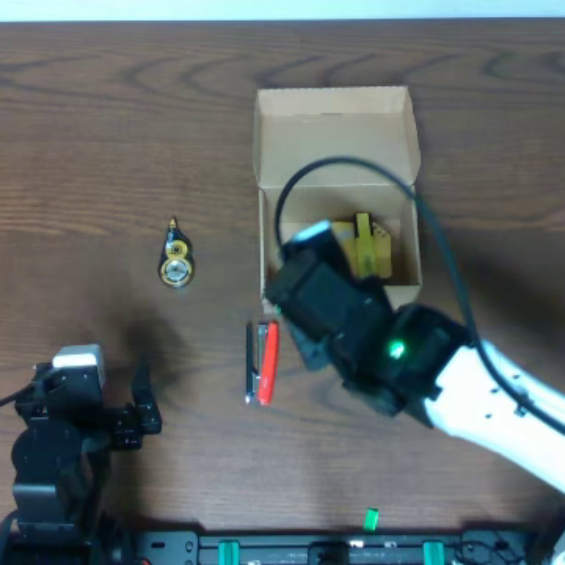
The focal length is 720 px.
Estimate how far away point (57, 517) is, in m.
0.595
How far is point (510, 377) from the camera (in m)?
0.485
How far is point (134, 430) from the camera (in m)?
0.726
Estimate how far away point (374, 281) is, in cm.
68.3
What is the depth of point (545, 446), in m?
0.454
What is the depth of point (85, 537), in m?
0.625
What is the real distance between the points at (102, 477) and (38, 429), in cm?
10.0
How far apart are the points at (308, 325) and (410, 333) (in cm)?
8.9
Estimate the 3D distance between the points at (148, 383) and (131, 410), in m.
0.033
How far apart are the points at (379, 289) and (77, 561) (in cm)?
35.7
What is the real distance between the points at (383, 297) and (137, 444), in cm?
29.8
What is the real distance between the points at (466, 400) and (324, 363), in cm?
22.8
